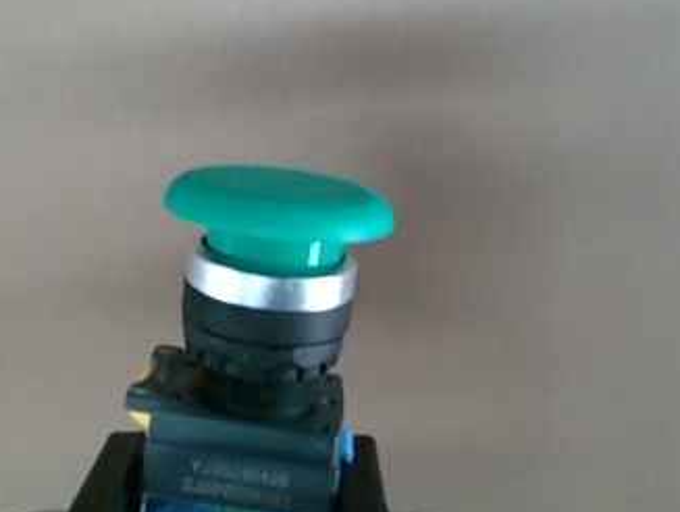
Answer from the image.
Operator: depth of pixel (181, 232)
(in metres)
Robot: Roughly 0.32 m.
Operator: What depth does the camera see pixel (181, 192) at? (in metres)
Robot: Its depth is about 0.14 m.
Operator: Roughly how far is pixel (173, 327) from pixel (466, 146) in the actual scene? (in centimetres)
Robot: About 14 cm.
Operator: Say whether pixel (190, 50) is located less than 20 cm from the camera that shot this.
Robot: no
